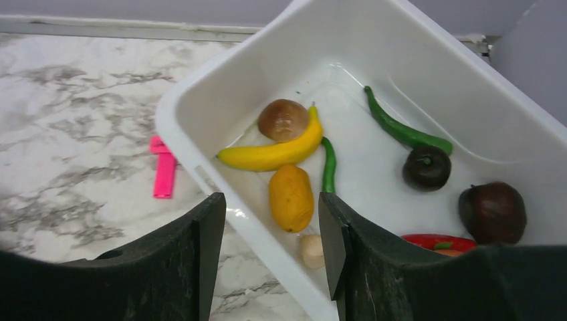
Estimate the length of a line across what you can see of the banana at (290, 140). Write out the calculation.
Real size ≈ 13.6 cm
Opposite edges: (235, 168), (321, 126)
Size in the image = sqrt((321 - 235)^2 + (168 - 126)^2) = 96 px
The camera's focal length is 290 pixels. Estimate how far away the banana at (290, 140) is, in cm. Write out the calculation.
Depth = focal length * real size / size in the image = 290 * 13.6 / 96 = 41.1 cm
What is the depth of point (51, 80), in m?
0.47
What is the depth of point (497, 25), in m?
0.49
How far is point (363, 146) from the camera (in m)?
0.44
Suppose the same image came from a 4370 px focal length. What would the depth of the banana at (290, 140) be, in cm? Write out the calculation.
Depth = focal length * real size / size in the image = 4370 * 13.6 / 96 = 619.1 cm
